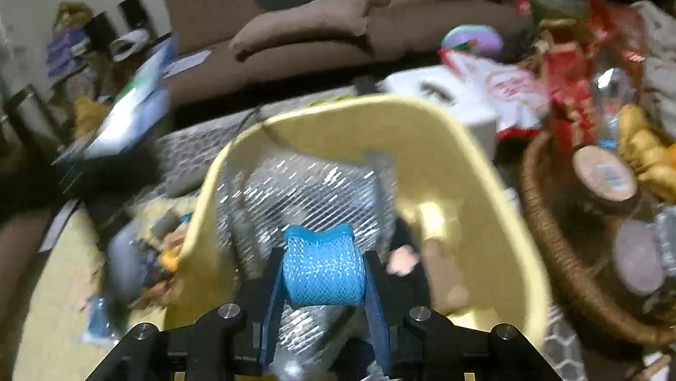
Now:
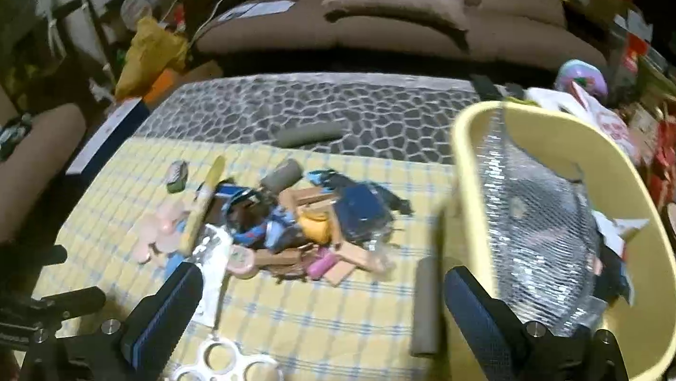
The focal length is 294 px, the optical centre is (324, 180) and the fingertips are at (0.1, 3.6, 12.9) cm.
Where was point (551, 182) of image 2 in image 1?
[340, 180]
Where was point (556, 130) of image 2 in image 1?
[357, 120]
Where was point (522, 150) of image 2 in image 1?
[310, 155]
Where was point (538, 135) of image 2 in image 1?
[338, 133]
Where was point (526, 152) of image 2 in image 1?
[315, 157]
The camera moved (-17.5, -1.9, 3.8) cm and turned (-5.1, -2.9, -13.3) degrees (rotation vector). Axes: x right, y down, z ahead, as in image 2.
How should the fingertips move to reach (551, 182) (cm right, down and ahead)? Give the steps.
Match in image 1: (340, 180)
Lens distortion: too large to triangulate
Depth: about 20.7 cm
Right of the camera: about 20.5 cm
Down from the camera: about 0.2 cm
From the fingertips = (right, down, depth) - fingertips = (20.5, 0.2, 20.7) - (0.1, 3.6, 12.9) = (20.4, -3.4, 7.8) cm
Between the fingers? no
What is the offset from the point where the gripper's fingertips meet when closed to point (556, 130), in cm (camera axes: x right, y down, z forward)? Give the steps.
Match in image 1: (357, 120)
Lens distortion: too large to triangulate
Depth: about 22.6 cm
Right of the camera: about 23.5 cm
Down from the camera: about -5.0 cm
From the fingertips = (right, down, depth) - fingertips = (23.5, -5.0, 22.6) - (0.1, 3.6, 12.9) = (23.4, -8.6, 9.7) cm
Between the fingers? no
